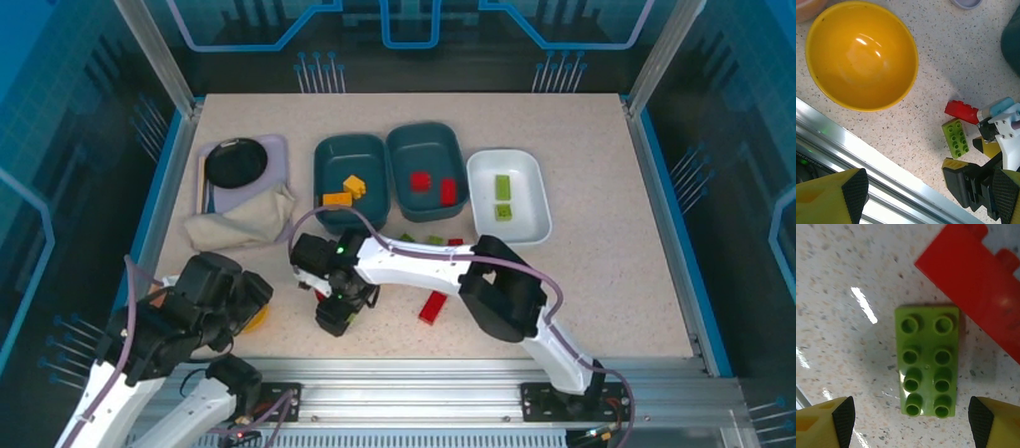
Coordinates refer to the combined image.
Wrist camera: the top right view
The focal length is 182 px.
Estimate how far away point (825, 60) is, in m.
0.20
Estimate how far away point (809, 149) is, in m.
0.23
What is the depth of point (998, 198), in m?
0.09
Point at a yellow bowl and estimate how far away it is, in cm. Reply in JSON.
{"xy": [862, 53], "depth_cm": 23.0}
